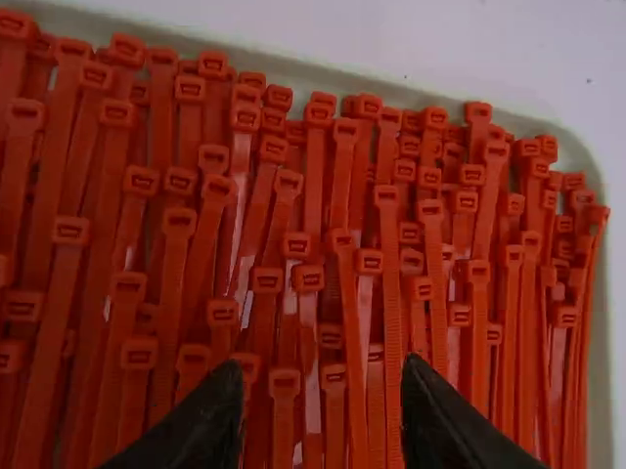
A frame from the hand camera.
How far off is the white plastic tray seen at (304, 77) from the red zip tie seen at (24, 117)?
They're about 3.4 inches apart.
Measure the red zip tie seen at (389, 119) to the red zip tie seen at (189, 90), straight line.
About 2.8 inches, straight-line.
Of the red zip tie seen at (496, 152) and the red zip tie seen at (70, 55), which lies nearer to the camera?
The red zip tie seen at (70, 55) sits closer.
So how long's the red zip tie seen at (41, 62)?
I'd put the red zip tie seen at (41, 62) at 0.8 inches.
